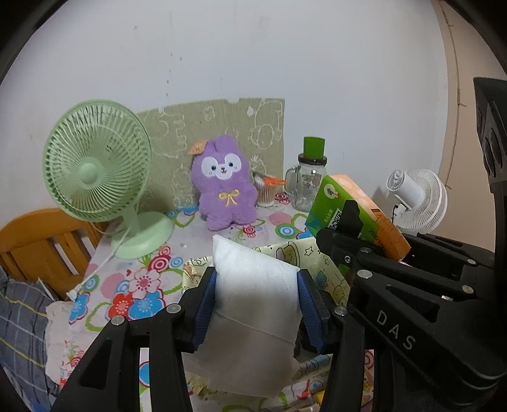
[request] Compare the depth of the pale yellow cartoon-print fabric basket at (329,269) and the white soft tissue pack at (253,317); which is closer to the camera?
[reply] white soft tissue pack
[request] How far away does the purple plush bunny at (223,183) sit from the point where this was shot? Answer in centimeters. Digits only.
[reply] 40.5
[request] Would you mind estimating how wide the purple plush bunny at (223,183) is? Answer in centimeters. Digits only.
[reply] 12.4
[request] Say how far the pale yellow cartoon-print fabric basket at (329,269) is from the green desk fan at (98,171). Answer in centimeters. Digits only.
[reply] 36.4
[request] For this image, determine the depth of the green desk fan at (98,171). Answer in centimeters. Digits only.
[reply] 21.2
